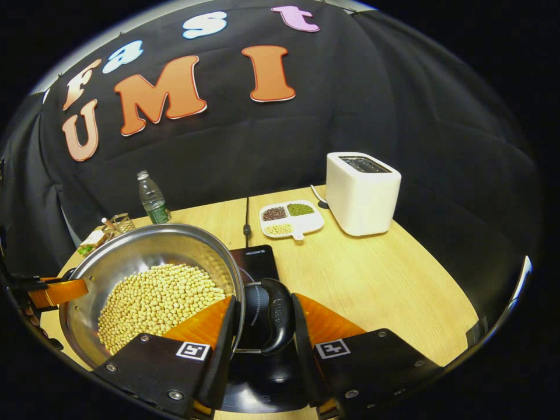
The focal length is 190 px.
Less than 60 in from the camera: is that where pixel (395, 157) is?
Yes.
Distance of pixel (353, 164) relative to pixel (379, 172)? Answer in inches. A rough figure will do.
3 in.
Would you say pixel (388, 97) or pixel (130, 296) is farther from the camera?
Pixel (388, 97).
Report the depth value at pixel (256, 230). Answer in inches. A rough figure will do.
19 in.
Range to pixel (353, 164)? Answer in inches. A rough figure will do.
15 in.
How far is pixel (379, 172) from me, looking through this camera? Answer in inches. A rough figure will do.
13 in.
